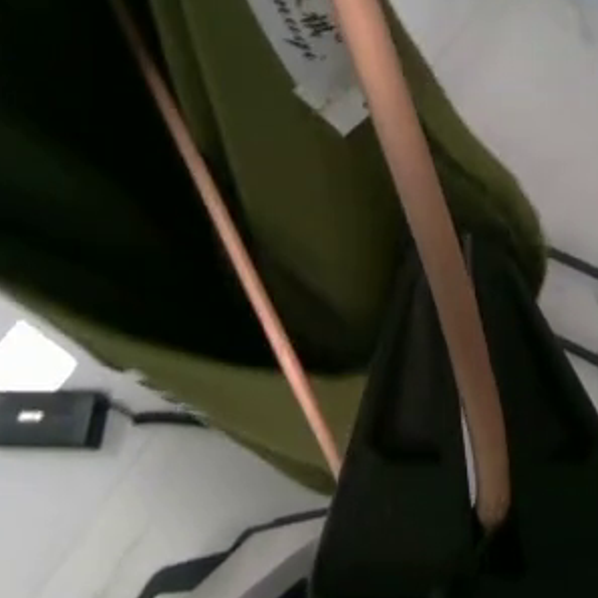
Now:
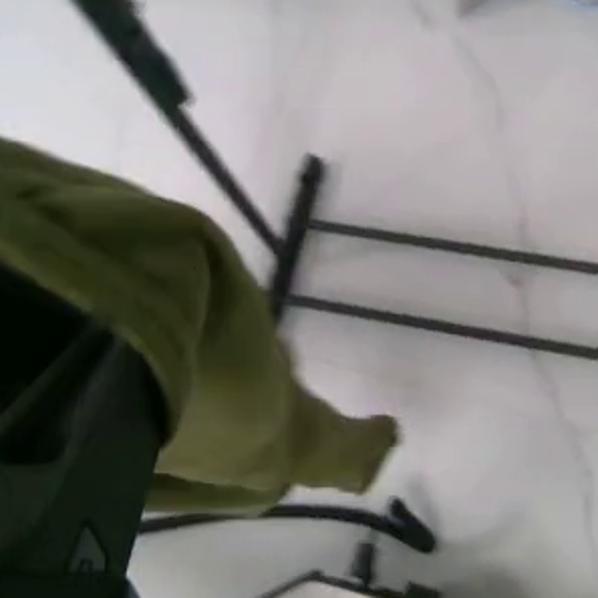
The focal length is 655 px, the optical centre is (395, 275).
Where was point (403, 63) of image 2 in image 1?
[554, 70]
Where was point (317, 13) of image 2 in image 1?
[485, 1]
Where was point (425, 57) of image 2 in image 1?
[577, 70]
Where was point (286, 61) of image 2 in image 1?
[445, 39]
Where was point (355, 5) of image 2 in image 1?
[523, 2]
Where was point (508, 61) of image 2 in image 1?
out of view
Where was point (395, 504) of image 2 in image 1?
hidden
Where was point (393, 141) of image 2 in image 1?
[525, 141]
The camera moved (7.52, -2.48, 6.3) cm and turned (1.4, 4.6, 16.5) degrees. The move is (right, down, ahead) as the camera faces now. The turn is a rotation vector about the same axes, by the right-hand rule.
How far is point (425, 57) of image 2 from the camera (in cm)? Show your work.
Same point in image 1: (577, 70)
Lens distortion: small
Without the rotation = (577, 70) rotated by (-1.4, -4.6, -16.5) degrees = (460, 55)
Shift in x = 460 - 425 = 35 px
Pixels from centre = 460 - 395 = 65 px
Depth = (focal length * move right - pixels from centre * move ahead) / shift = (655 * 7.52 - 65 * 6.3) / 35 = (4925.6 - 409.5) / 35 = 4516.1 / 35 = 129.0 cm
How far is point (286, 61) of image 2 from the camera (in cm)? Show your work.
Same point in image 1: (445, 39)
Lens distortion: small
Without the rotation = (445, 39) rotated by (-1.4, -4.6, -16.5) degrees = (327, 60)
Shift in x = 327 - 286 = 41 px
Pixels from centre = 327 - 395 = -68 px
Depth = (focal length * move right - pixels from centre * move ahead) / shift = (655 * 7.52 - (-68) * 6.3) / 41 = (4925.6 - (-428.4)) / 41 = 5354 / 41 = 130.6 cm
